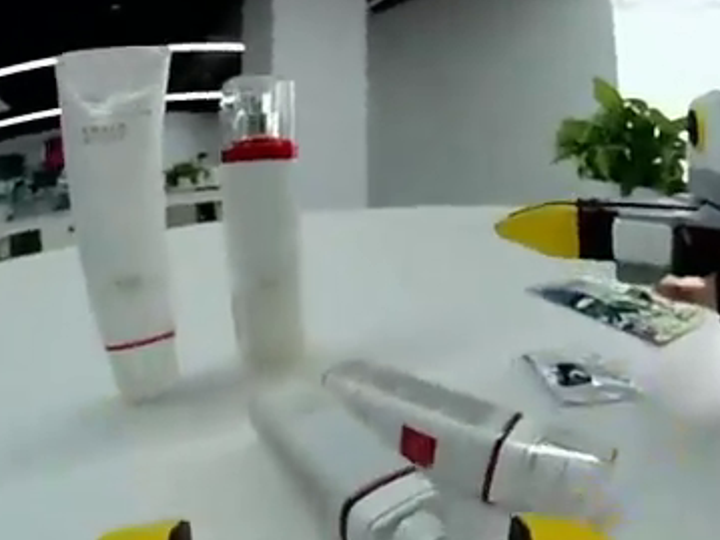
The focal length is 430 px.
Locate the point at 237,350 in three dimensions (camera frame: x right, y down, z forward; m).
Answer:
(-0.081, 0.052, 0.270)

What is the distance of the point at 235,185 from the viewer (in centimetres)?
21.8

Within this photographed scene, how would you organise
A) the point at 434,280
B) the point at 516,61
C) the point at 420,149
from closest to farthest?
the point at 434,280 < the point at 516,61 < the point at 420,149

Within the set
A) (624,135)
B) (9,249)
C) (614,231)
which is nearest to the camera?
(614,231)

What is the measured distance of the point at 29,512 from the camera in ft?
0.359

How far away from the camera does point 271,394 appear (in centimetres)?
15.9

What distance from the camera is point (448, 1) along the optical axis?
3014 millimetres

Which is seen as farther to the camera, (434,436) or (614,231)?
(614,231)

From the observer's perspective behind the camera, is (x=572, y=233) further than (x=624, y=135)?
No

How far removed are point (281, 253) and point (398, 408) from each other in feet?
0.376

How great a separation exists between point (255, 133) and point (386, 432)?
165mm

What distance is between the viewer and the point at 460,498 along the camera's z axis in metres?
0.138

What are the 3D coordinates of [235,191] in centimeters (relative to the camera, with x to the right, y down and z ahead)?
(-6.6, -4.3, 21.9)

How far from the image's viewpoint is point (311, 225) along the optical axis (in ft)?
2.788

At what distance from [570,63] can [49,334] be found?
2925mm

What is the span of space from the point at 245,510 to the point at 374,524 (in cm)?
6.0

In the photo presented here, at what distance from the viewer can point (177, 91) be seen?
14.925ft

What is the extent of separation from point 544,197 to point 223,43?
3753 millimetres

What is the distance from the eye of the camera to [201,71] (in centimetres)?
459.4

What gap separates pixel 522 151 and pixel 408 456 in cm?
295.7

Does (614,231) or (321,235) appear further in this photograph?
(321,235)

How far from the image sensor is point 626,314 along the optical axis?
331mm

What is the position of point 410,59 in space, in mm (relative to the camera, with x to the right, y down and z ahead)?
(464, -1925, 3519)
